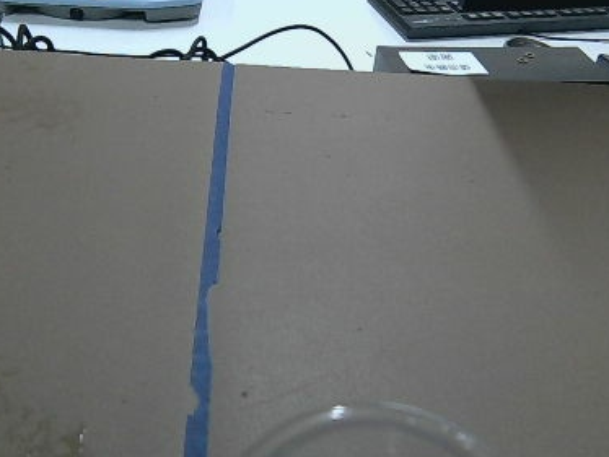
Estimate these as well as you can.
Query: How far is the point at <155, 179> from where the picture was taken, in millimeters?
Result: 483 millimeters.
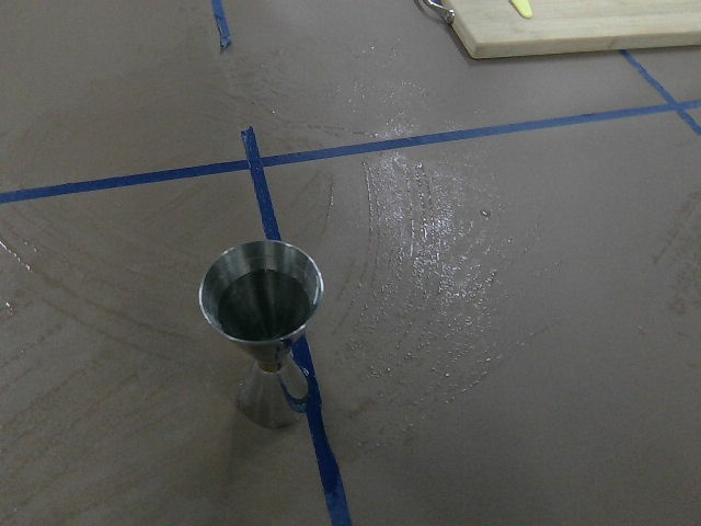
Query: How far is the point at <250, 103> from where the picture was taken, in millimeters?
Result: 433 millimeters.
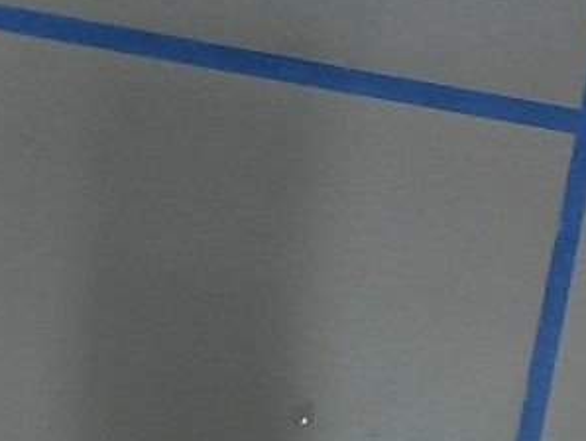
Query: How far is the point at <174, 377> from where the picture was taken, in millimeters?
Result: 372 millimeters.
